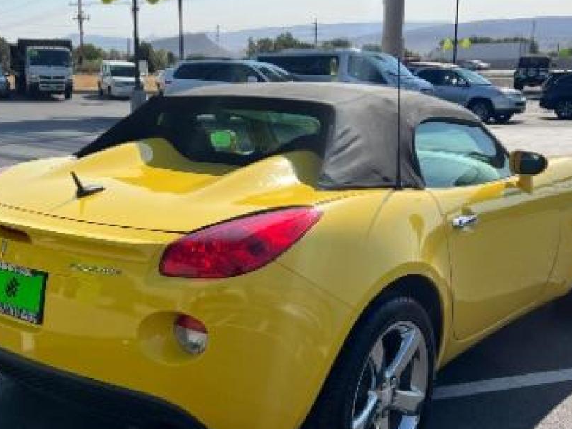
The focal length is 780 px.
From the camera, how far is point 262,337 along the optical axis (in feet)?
7.76

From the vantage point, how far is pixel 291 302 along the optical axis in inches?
95.0

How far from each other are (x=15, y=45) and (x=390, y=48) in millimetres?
18573

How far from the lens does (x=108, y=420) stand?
8.67ft

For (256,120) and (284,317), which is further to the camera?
(256,120)

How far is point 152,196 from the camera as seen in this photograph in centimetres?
283

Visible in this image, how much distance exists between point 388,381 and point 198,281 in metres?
0.98

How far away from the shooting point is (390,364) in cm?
298

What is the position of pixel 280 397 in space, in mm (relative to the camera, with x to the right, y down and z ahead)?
(-18, 569, 2409)

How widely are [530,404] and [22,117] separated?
73.8ft

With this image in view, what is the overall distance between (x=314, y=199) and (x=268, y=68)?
1785 cm

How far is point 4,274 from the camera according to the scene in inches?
107

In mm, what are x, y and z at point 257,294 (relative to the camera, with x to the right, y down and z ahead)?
(-86, 243, 2366)

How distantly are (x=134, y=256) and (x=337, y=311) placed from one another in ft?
2.22

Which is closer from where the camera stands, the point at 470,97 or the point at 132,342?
the point at 132,342

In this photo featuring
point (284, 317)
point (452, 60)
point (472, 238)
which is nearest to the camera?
point (284, 317)

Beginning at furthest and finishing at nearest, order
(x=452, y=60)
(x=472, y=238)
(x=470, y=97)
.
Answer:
1. (x=452, y=60)
2. (x=470, y=97)
3. (x=472, y=238)

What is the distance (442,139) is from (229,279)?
178cm

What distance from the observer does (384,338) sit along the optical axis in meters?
2.95

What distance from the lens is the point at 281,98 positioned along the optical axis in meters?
3.51

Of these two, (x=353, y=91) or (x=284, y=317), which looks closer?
(x=284, y=317)

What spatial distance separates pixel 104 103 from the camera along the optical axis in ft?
110

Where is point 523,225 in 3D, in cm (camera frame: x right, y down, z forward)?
(112, 6, 387)
